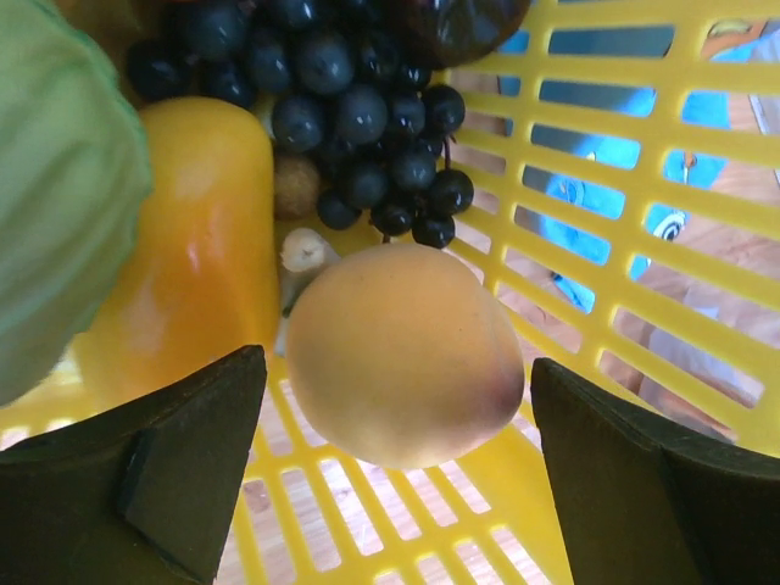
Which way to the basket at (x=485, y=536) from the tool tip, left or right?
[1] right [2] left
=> 1
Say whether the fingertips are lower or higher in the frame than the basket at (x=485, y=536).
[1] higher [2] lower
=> 1
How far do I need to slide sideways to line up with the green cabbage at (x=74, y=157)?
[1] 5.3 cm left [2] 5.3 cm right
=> 1
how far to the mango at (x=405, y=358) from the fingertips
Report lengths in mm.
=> 17 mm
